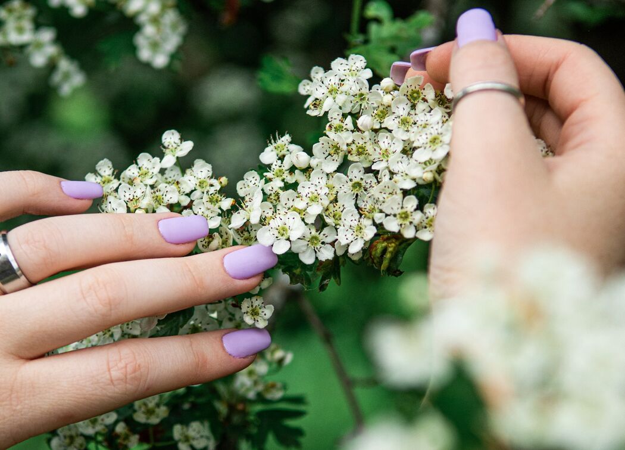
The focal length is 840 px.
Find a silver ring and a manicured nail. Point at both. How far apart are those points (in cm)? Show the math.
Silver ring: pixel (488, 88), depth ≈ 22.8 cm
Manicured nail: pixel (249, 261), depth ≈ 24.9 cm
Difference across the image ≈ 8.2 cm
Depth difference = 24.9 - 22.8 = 2.1 cm
Straight-line distance = sqrt(difference across the image^2 + depth difference^2) = sqrt(8.2^2 + 2.1^2) = 8.5 cm
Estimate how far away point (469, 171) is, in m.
0.22
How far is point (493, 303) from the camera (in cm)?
17.2
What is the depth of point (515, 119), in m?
0.22
